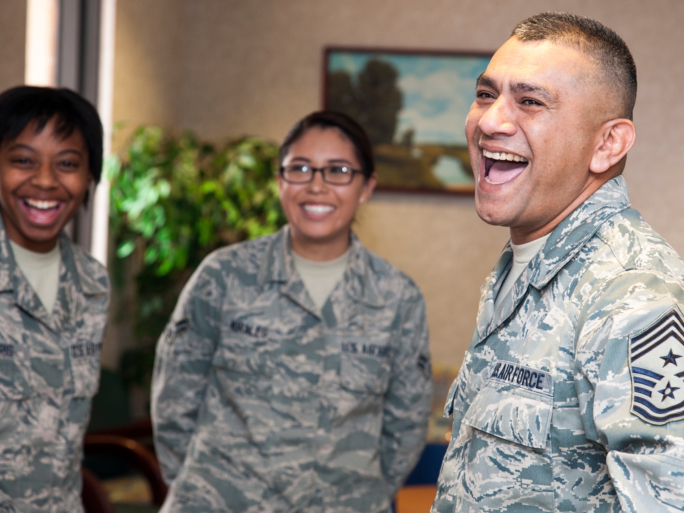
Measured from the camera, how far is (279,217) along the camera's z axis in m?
4.31

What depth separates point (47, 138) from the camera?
6.51 feet

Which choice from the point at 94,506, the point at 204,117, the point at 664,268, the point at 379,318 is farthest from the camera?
the point at 204,117

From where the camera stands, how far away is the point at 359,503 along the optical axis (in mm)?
2080

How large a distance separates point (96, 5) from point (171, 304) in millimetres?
1643

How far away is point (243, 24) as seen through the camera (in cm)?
511

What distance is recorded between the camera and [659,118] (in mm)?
4835

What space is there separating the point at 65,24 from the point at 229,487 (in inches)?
115

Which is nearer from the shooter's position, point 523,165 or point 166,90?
point 523,165

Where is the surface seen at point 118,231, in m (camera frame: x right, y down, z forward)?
(-1.24, -0.14, 4.31)

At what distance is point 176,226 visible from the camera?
4206mm

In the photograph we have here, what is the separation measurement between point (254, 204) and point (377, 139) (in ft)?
3.56

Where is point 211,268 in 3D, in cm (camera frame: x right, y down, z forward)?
(-37, 4, 222)

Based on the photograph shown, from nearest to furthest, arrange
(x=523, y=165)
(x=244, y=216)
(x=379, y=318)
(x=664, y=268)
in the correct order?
(x=664, y=268)
(x=523, y=165)
(x=379, y=318)
(x=244, y=216)

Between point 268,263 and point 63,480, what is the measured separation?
774 millimetres

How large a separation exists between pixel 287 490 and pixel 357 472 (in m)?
0.20

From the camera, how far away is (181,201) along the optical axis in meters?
4.26

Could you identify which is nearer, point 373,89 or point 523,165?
point 523,165

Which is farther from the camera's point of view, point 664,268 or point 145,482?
point 145,482

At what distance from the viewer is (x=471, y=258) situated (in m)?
5.04

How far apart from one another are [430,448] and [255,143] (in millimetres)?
2032

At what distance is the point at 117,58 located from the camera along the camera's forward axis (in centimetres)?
423

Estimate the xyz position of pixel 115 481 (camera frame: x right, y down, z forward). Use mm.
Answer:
(-1183, 1172, 4075)
